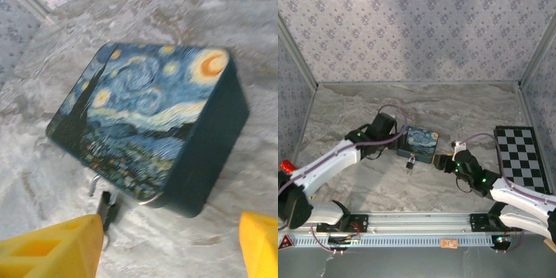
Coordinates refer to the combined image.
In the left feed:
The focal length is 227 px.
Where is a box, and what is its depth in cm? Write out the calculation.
Pixel: (150, 116)
Opposite edges: (115, 186), (184, 46)
Size in the image = √((184 − 115)² + (186 − 46)²) = 156 px
Physical size ≈ 12.7 cm
Depth = focal length × physical size ÷ size in the image = 227 × 12.7 ÷ 156 = 18.5 cm
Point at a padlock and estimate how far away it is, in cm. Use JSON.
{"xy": [107, 208], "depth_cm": 23.9}
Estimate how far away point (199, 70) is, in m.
0.17
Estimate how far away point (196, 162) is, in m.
0.16
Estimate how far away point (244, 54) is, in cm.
25.4
